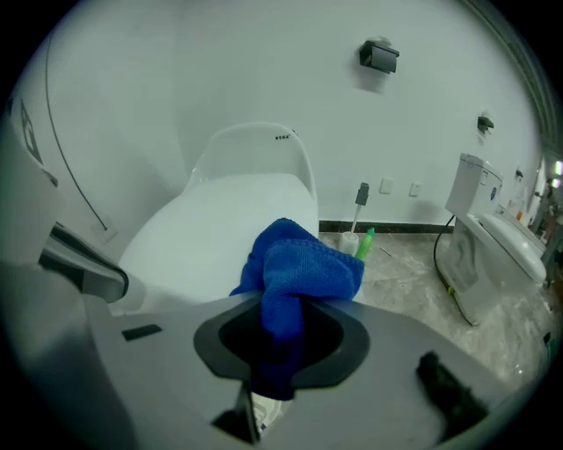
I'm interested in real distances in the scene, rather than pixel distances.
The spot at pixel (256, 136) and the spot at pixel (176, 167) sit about 62 cm from each other.
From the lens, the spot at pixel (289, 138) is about 39 cm away.
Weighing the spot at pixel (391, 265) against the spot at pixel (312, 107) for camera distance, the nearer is the spot at pixel (312, 107).
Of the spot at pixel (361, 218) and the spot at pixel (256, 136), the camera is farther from the spot at pixel (361, 218).
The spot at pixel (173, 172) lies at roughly 64 cm from the camera.
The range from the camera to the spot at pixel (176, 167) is 65 cm.
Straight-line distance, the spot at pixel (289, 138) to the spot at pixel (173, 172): 73 cm.
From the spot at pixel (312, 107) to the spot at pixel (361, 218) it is 73 cm.
